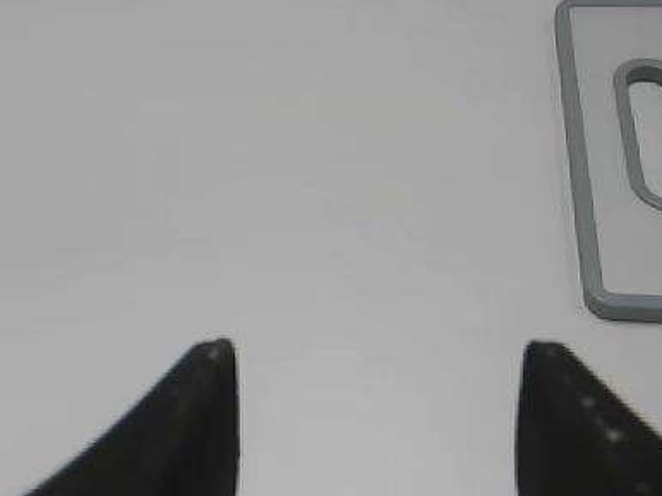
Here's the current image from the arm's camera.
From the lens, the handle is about 482 millimetres away.
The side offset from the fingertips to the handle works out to 165 millimetres right.
